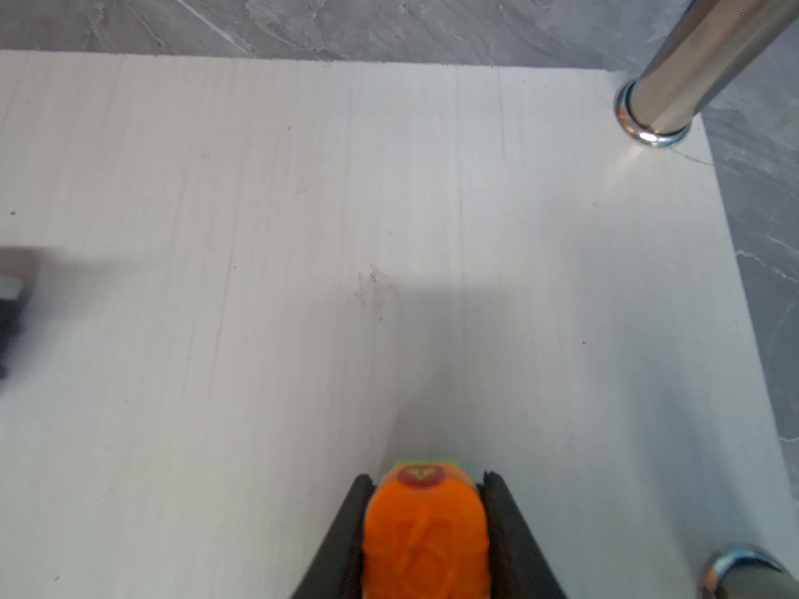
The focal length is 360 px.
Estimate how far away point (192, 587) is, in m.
0.097
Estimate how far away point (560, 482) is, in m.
0.107
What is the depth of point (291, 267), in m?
0.121
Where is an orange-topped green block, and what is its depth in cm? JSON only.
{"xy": [424, 523], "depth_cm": 6.9}
